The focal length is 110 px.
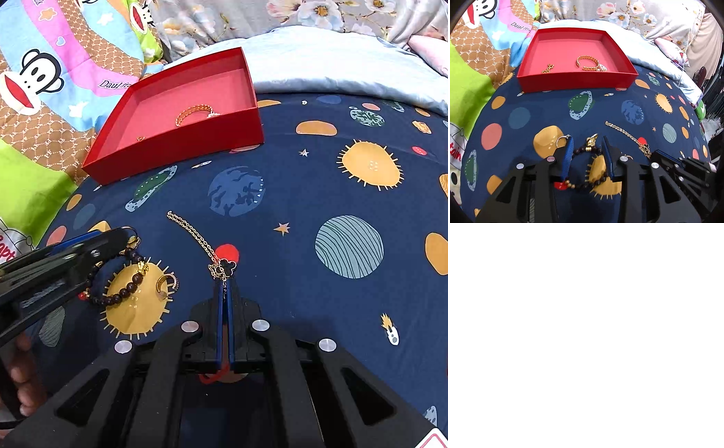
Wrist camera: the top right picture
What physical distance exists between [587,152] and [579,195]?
2.38 inches

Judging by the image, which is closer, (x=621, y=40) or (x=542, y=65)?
(x=542, y=65)

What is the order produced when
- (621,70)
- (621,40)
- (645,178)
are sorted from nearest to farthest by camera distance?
(645,178), (621,70), (621,40)

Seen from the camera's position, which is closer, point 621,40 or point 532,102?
point 532,102

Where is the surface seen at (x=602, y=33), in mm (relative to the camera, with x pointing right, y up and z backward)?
(55, 285, -305)

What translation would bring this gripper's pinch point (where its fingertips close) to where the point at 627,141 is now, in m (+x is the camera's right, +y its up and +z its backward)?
(0.065, -0.013, -0.023)

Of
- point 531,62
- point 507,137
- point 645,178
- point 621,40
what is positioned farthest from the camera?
point 621,40

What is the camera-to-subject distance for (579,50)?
279 mm

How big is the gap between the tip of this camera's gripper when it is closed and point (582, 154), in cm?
2.3

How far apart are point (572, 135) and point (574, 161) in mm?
37

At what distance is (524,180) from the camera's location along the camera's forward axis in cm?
5.3

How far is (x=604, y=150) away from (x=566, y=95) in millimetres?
128

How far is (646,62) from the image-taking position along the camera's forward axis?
13.60 inches

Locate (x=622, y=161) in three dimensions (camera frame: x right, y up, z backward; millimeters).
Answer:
(28, -38, -73)

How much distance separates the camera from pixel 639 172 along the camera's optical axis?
6.2 cm

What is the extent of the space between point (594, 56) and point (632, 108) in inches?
7.42

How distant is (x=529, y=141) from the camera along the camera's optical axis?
0.13 meters

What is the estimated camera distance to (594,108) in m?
0.18

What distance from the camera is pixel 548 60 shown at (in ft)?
0.78

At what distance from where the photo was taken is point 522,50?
0.855ft

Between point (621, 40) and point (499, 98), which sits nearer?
point (499, 98)

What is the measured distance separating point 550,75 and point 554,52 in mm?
151

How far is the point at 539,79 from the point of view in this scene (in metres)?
0.16

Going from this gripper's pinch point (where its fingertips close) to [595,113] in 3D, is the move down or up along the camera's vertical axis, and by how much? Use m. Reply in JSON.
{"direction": "up", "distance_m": 0.031}

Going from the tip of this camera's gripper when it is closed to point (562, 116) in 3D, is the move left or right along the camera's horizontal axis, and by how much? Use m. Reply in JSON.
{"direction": "left", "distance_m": 0.038}

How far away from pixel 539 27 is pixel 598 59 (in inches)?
22.99

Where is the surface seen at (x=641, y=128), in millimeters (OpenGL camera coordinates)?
(99, -30, -173)
